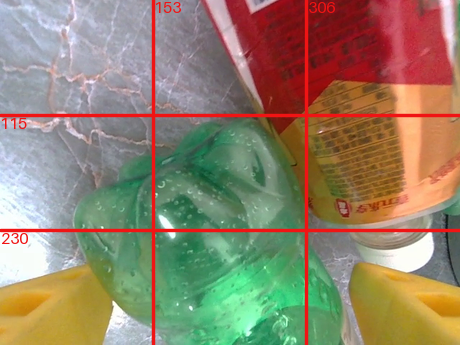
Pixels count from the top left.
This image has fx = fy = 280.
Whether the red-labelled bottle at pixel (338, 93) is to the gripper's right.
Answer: Yes.
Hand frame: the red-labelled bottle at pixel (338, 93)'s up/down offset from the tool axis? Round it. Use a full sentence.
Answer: The up/down move of the end effector in its own frame that lines it up with the red-labelled bottle at pixel (338, 93) is 6 centimeters up.
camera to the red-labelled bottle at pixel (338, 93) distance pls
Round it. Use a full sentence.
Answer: From the viewpoint of this photo, the red-labelled bottle at pixel (338, 93) is 7 centimeters away.
